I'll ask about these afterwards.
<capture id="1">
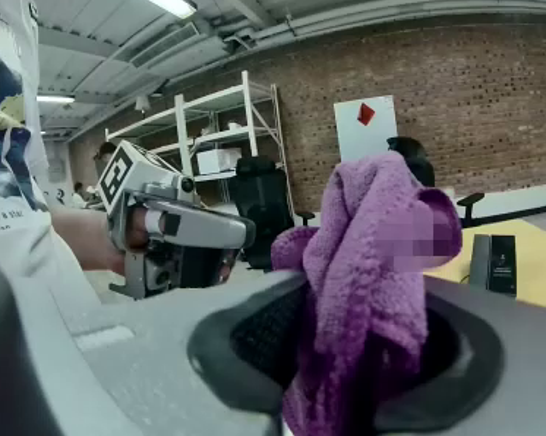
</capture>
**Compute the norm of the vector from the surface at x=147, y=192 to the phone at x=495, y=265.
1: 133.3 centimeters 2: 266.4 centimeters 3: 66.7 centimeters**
3

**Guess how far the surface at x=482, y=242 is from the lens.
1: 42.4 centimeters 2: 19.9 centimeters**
1

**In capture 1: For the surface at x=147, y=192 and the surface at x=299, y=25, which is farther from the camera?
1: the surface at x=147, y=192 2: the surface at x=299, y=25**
2

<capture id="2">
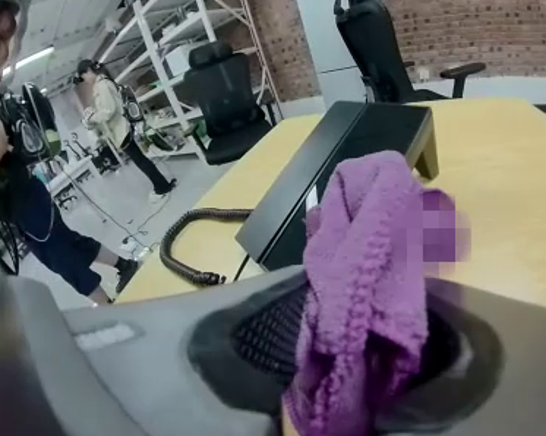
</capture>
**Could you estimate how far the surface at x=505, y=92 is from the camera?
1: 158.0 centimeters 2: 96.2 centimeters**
2

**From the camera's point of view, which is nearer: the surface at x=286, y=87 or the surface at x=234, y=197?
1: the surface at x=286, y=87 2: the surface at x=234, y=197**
2

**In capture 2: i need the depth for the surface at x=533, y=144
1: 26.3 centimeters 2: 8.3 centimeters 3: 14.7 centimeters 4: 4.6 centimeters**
3

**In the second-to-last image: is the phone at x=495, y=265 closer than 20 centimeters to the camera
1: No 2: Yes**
1

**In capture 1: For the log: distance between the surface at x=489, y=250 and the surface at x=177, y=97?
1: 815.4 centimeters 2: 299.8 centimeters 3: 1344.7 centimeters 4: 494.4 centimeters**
2

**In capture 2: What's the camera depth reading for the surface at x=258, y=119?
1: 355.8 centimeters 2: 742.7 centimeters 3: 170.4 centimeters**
3

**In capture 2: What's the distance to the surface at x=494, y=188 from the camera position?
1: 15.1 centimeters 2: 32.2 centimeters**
1

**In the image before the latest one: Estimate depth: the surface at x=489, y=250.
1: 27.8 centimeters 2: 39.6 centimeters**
2

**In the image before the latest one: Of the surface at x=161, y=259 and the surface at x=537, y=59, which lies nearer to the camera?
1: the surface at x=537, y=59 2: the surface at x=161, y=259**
2

